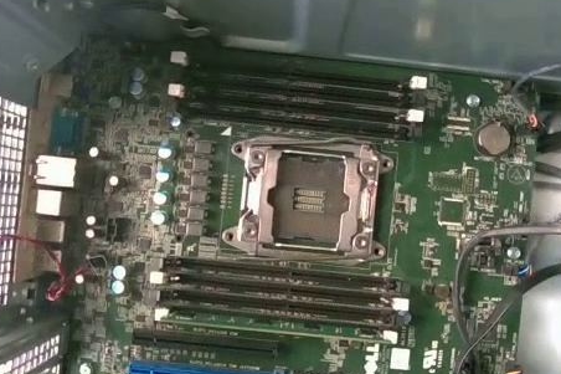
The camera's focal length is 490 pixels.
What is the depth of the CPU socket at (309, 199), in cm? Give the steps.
True span: about 8.4 cm
Edge pixels: (243, 194), (375, 204)
Span in pixels = sqrt((375 - 243)^2 + (204 - 194)^2) = 132 px
Distance = focal length * true span / span in pixels = 490 * 8.4 / 132 = 31.2 cm
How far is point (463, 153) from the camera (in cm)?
31.6
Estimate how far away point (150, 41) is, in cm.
31.3
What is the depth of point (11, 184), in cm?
26.8
